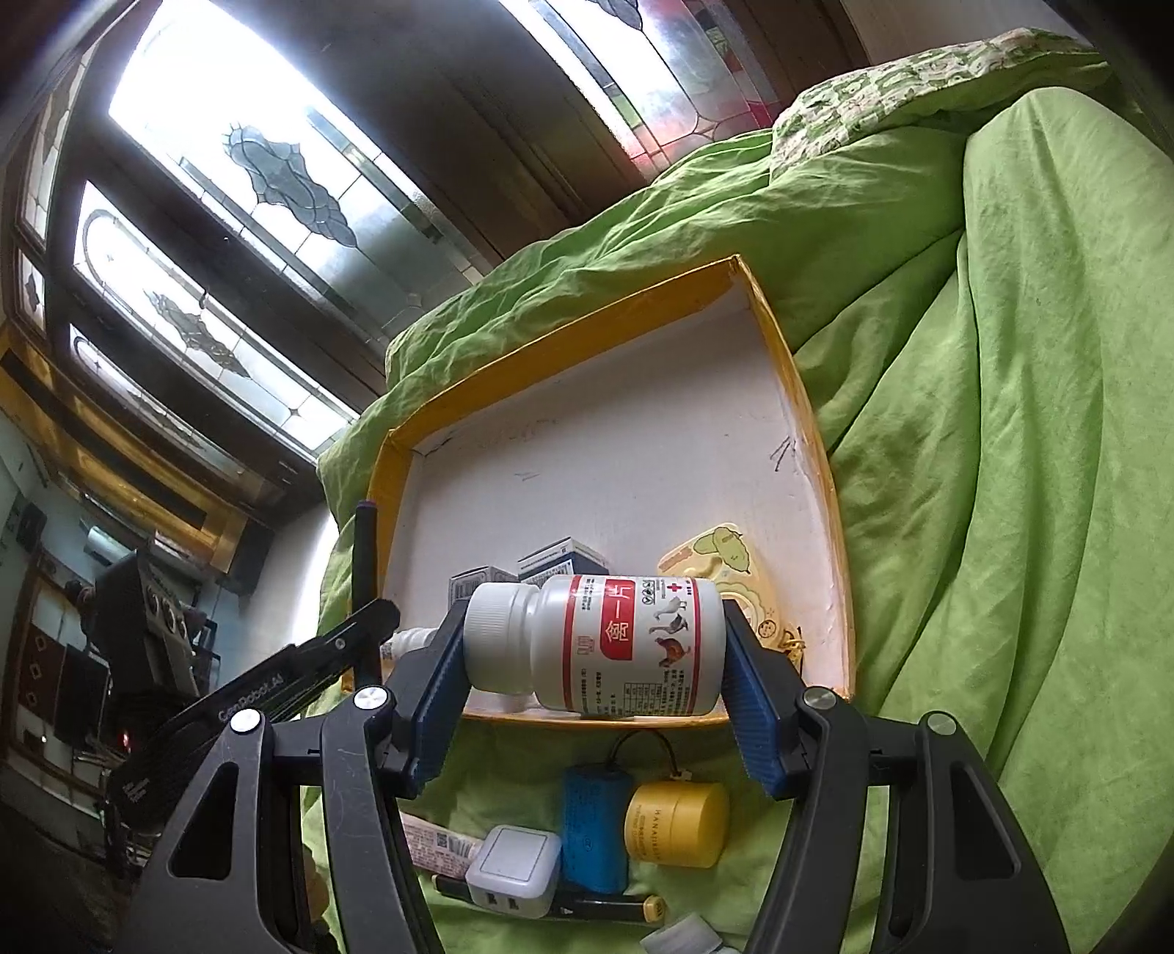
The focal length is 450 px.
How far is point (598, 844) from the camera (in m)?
0.16
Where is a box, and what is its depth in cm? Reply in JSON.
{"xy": [564, 558], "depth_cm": 21.1}
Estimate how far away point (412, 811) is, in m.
0.23
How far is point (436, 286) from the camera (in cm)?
102.9
